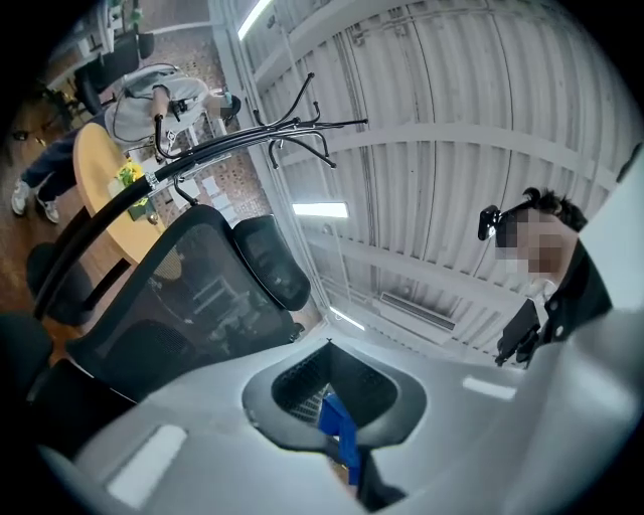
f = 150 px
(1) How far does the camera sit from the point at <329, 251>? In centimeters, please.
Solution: 294.6
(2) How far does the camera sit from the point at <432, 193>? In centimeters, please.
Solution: 137.6
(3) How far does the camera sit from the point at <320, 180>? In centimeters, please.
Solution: 205.8
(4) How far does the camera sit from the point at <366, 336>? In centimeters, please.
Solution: 355.9
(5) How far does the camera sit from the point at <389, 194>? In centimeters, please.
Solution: 171.5
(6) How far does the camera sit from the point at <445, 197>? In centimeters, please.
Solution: 130.3
